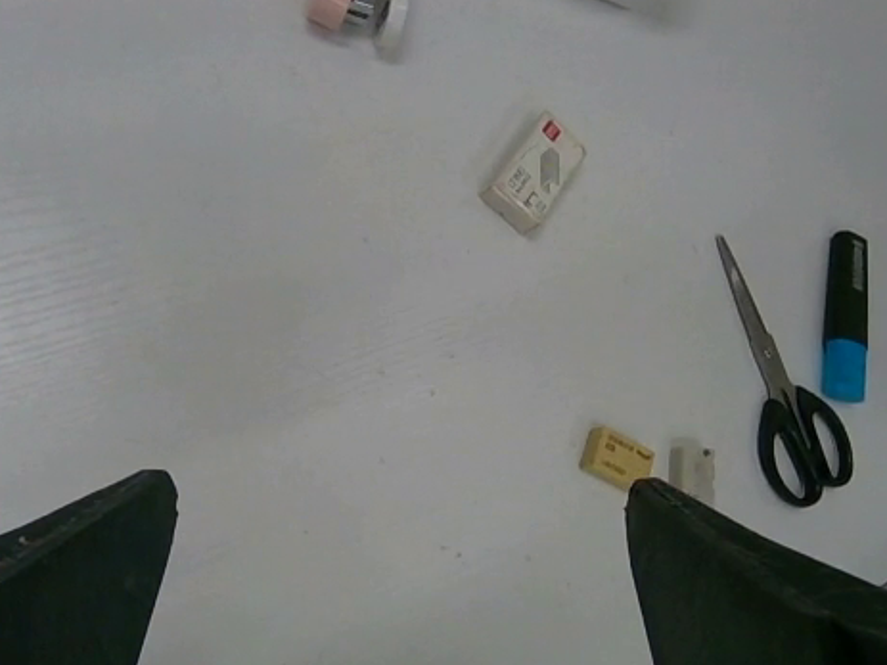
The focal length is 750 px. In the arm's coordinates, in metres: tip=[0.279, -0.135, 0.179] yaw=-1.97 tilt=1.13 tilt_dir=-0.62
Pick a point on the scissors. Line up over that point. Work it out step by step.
Scissors: at (790, 420)
Where the gripper would land: (241, 520)
Gap right in the picture: about 0.293 m
Gap up in the picture: about 0.059 m
Picture right, in the arm's axes = (cos(yaw), sin(yaw)) = (cos(-1.97), sin(-1.97)) = (-0.389, -0.921)
Picture up, in the arm's axes = (-sin(yaw), cos(yaw)) = (0.921, -0.389)
Move = gap right * picture right + gap up * picture up = 0.293 * (-0.389, -0.921) + 0.059 * (0.921, -0.389) = (-0.060, -0.293) m
Target = tip + move = (0.279, -0.135) + (-0.060, -0.293) = (0.219, -0.428) m
Length of the move = sqrt((-0.060)^2 + (-0.293)^2) = 0.299 m
Lined up before the move (within 0.02 m)? 0.299 >= 0.02, so no
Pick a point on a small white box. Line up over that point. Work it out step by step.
Small white box: at (531, 181)
Where the gripper would land: (241, 520)
Gap right in the picture: about 0.123 m
Gap up in the picture: about 0.161 m
Picture right, in the arm's axes = (cos(yaw), sin(yaw)) = (cos(-1.97), sin(-1.97)) = (-0.389, -0.921)
Picture up, in the arm's axes = (-sin(yaw), cos(yaw)) = (0.921, -0.389)
Move = gap right * picture right + gap up * picture up = 0.123 * (-0.389, -0.921) + 0.161 * (0.921, -0.389) = (0.100, -0.176) m
Target = tip + move = (0.279, -0.135) + (0.100, -0.176) = (0.379, -0.311) m
Length of the move = sqrt(0.100^2 + (-0.176)^2) = 0.202 m
Lined up before the move (within 0.02 m)? 0.202 >= 0.02, so no
